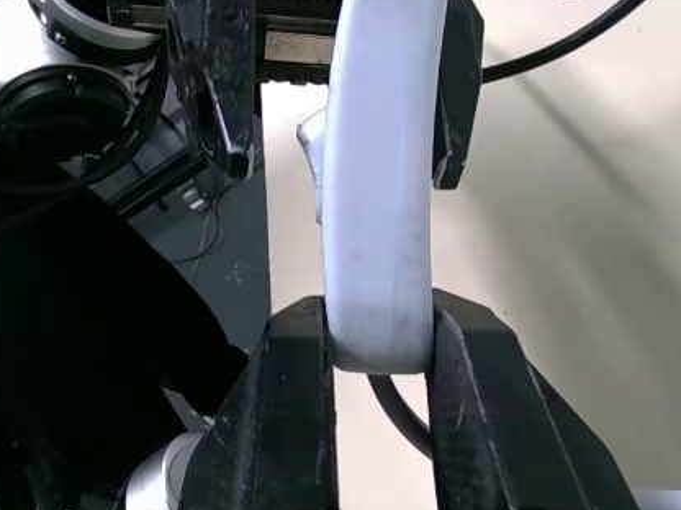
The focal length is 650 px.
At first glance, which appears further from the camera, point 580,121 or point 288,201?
point 288,201

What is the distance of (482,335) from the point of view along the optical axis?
0.254 feet

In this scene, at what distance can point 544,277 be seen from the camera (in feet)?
0.766

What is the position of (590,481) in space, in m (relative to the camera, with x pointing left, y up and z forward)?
(-0.024, -0.022, 0.063)

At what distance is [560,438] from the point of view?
6.6 cm

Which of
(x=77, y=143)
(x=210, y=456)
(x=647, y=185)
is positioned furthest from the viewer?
(x=77, y=143)

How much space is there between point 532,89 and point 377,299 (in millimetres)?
236

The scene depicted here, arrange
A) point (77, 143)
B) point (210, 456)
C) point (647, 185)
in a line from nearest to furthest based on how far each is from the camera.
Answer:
point (210, 456), point (647, 185), point (77, 143)

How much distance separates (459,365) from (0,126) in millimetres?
280

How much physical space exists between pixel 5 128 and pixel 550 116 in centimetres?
24.1

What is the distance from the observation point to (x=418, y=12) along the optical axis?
0.090m

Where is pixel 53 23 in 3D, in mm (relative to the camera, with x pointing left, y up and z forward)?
(119, 96, 261)

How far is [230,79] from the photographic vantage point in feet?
0.389

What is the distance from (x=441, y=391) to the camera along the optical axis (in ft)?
0.259

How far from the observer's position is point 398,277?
0.083 metres

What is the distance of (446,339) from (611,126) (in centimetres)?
21.0

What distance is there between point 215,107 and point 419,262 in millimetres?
54

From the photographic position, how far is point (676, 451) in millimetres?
180

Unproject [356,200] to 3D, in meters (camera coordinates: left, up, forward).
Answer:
(-0.002, 0.007, 0.085)

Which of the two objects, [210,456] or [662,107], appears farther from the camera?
[662,107]

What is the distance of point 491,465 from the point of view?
0.063 metres

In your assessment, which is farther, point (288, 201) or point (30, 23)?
point (288, 201)

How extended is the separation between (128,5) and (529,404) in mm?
166
